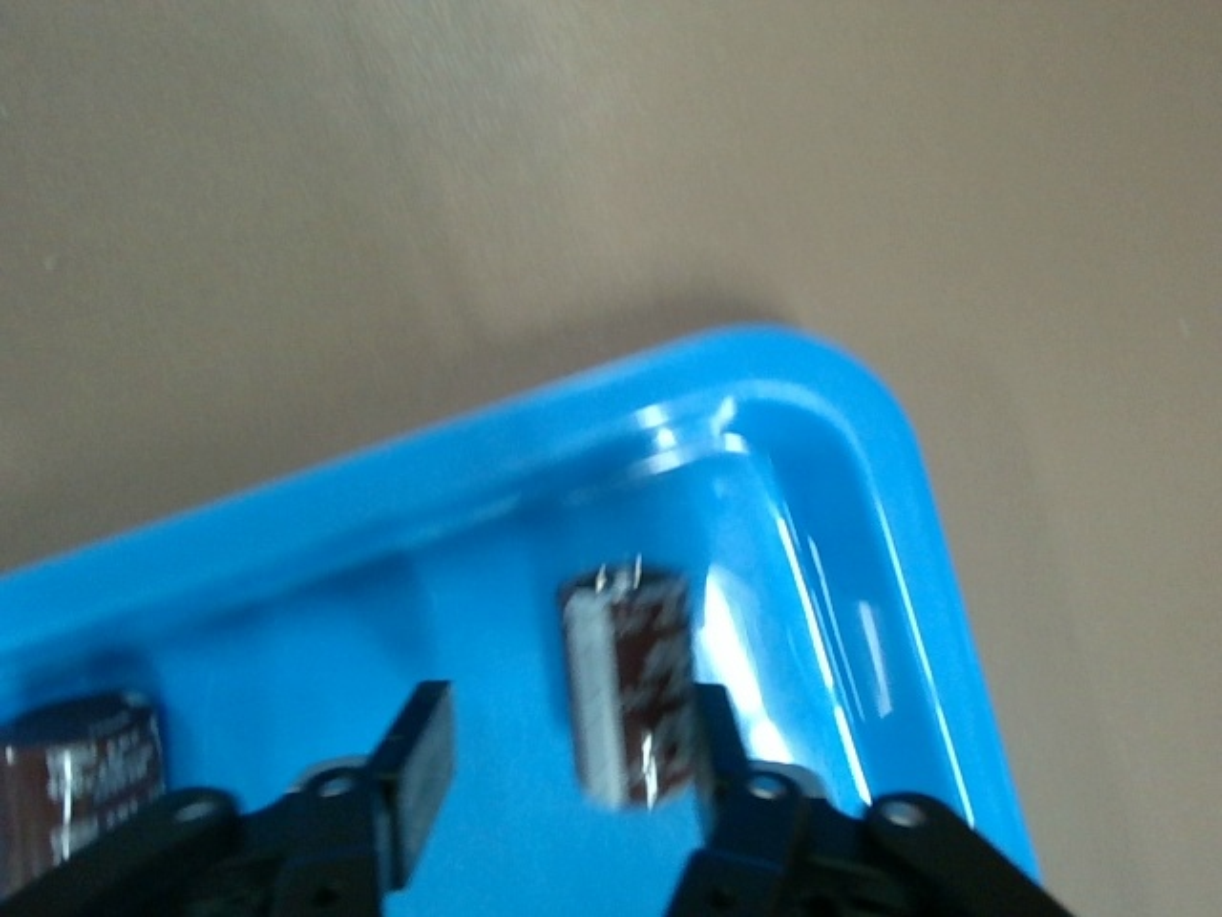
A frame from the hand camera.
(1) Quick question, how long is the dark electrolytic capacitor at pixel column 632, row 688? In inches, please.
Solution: About 1.9 in.
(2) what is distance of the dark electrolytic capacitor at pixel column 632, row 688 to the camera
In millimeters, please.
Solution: About 145 mm.
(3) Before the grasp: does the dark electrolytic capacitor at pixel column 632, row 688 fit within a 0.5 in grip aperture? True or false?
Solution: False.
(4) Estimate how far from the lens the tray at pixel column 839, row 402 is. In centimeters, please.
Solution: About 14.6 cm.
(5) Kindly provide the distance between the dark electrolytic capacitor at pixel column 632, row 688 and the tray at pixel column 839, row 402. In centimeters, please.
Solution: About 6.9 cm.
